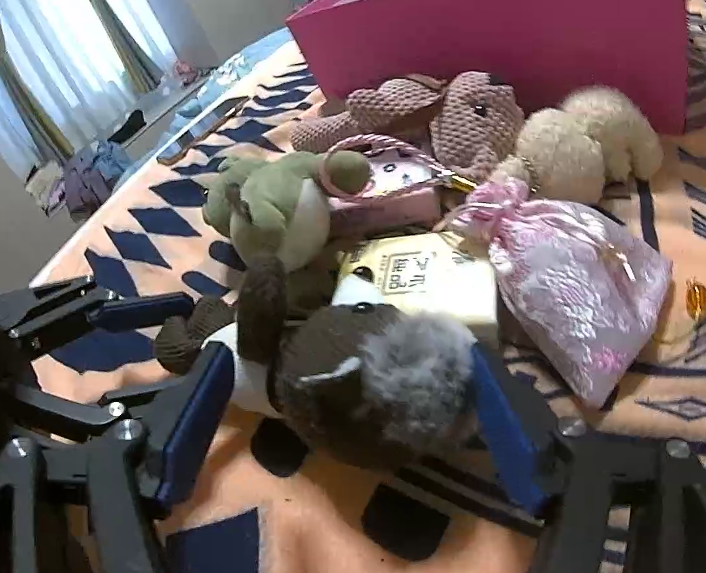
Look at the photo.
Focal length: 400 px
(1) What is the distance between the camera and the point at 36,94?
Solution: 1.543 m
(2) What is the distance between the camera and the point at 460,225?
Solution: 0.154 m
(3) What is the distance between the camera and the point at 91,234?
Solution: 0.423 m
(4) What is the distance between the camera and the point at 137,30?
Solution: 1.873 m
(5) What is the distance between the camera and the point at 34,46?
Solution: 1.413 m
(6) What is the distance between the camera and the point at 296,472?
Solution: 0.156 m
